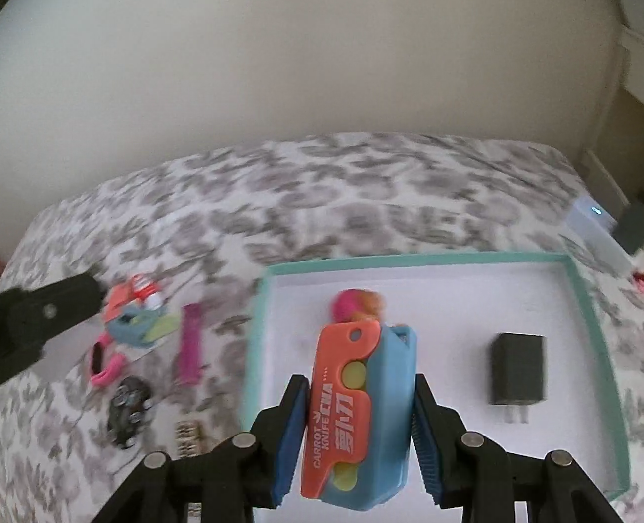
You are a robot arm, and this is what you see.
Where along the depth axis is the tray at (592, 330), counting from the camera? [centimeters]

18.5 cm.

farther from camera: the toy knife at (361, 415) or pixel (367, 244)?

Pixel (367, 244).

Checking: how far is the tray at (592, 330) from the toy knife at (361, 415)? [centimeters]

24.4 cm.

